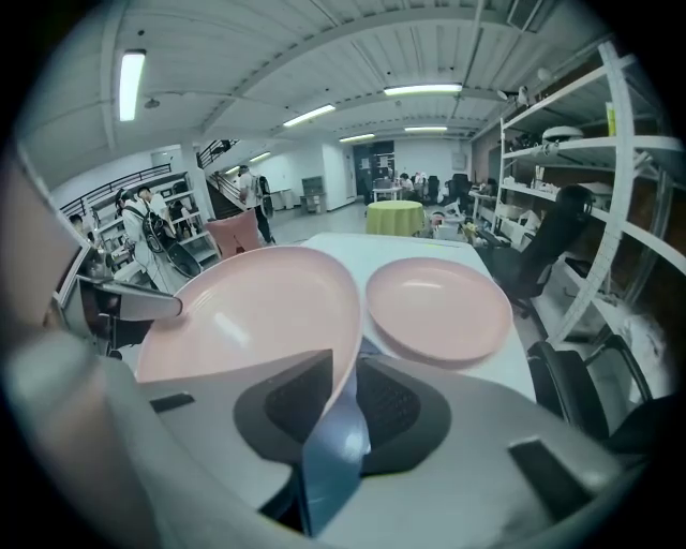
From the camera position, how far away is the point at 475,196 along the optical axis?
9.149 ft

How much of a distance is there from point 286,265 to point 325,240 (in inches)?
17.65

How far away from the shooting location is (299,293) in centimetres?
17.0

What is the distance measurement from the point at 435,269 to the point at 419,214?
1.451 meters

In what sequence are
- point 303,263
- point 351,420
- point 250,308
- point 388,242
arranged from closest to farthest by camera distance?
point 351,420 → point 250,308 → point 303,263 → point 388,242

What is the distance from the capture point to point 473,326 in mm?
214

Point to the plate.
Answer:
[257,312]

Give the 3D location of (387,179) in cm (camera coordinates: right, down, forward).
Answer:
(109.3, -225.4, 363.5)

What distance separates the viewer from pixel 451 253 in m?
0.432

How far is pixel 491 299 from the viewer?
0.778ft

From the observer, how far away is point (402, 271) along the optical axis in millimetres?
348

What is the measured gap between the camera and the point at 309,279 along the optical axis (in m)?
0.181

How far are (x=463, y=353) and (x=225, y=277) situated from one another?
0.337m

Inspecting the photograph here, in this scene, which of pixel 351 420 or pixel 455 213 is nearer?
pixel 351 420

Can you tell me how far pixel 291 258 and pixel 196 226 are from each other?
13.114 ft

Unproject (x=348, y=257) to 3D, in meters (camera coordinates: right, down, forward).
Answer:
(0.016, -0.037, 0.478)

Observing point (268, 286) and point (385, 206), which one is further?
point (385, 206)

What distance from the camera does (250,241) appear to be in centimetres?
198.7
